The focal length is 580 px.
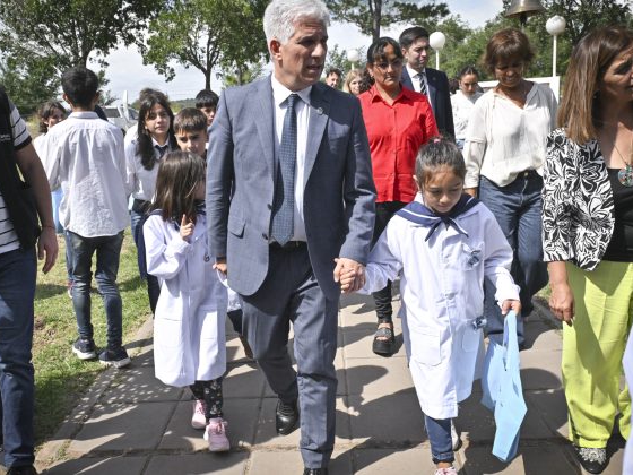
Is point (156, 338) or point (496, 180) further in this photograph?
point (496, 180)

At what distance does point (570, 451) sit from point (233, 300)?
2116 mm

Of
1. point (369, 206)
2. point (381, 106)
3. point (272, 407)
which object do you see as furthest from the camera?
point (381, 106)

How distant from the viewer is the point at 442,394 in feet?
8.73

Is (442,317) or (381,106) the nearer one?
(442,317)

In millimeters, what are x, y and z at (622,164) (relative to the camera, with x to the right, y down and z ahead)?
(1340, -320, 2599)

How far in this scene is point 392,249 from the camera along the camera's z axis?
9.31ft

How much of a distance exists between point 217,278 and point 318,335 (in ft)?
2.59

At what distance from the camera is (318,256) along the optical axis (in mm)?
2675

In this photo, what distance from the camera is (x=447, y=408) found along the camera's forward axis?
264 cm

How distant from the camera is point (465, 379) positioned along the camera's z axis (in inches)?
110

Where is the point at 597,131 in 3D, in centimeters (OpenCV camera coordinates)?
(125, -47, 264)

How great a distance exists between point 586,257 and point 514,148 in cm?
143

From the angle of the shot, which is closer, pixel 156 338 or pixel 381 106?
pixel 156 338

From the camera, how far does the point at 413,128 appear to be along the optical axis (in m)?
4.17

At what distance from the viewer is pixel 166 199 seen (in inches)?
126

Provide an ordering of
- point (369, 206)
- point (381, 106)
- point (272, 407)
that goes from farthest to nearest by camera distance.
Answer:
point (381, 106) → point (272, 407) → point (369, 206)

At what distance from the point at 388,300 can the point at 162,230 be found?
6.09 feet

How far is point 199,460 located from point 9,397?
97 cm

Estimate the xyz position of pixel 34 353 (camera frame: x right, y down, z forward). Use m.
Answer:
(-2.25, 0.92, 4.60)

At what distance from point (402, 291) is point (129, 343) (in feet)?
9.07

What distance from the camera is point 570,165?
2.64m

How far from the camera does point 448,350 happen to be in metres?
2.71
